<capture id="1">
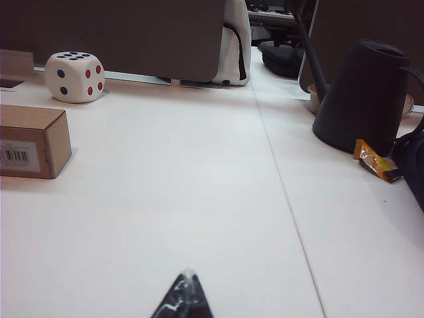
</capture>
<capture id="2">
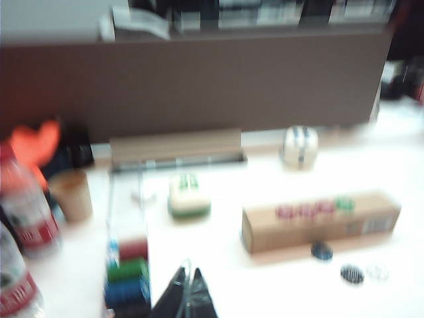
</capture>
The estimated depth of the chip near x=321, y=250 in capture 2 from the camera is 56cm.
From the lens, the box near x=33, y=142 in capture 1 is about 35cm away.
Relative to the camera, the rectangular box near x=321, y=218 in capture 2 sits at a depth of 54cm.
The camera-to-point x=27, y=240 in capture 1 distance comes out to 29cm.
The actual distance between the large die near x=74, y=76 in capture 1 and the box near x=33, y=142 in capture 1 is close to 25cm.
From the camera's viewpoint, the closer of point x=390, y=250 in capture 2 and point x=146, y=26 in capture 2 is point x=390, y=250 in capture 2.
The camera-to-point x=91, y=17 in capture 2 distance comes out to 141cm.
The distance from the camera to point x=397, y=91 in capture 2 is 116cm.
